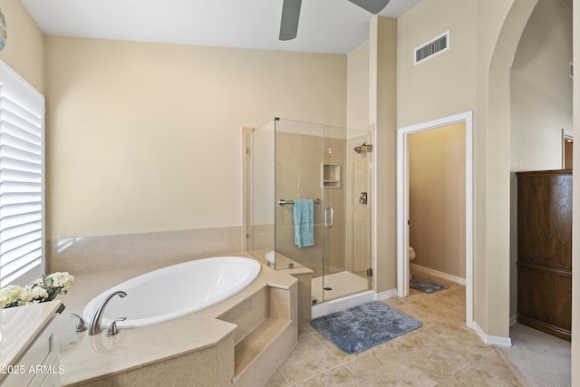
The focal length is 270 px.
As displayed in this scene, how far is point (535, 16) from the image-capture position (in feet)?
7.93

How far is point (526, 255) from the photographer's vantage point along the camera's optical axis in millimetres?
2436

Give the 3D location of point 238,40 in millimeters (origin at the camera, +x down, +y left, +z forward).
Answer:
(-1678, 561, 2945)

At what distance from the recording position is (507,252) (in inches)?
85.2

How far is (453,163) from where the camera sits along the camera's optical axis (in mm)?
3645

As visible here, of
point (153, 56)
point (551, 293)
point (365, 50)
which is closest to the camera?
point (551, 293)

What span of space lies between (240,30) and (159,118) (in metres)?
1.23

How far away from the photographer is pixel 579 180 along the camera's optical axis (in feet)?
3.73

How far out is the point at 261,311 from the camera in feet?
7.09

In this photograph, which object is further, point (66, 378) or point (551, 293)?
point (551, 293)

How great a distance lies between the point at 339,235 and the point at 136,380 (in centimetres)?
243

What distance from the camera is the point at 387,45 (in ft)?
10.1

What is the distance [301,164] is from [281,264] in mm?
1125

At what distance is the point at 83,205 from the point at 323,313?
253 centimetres

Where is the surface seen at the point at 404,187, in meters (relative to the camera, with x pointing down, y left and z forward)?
(-0.07, -1.33, 3.11)

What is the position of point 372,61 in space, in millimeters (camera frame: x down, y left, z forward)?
(-1524, -945, 3098)

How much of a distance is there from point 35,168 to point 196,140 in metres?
1.35

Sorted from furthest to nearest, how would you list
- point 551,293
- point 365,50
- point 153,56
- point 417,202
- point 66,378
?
point 417,202 → point 365,50 → point 153,56 → point 551,293 → point 66,378

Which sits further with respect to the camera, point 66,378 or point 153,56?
point 153,56

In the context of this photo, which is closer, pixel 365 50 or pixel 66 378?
pixel 66 378

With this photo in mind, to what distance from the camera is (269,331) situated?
6.61ft

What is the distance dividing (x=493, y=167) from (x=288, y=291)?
1.95 m

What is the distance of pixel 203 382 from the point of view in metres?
1.39
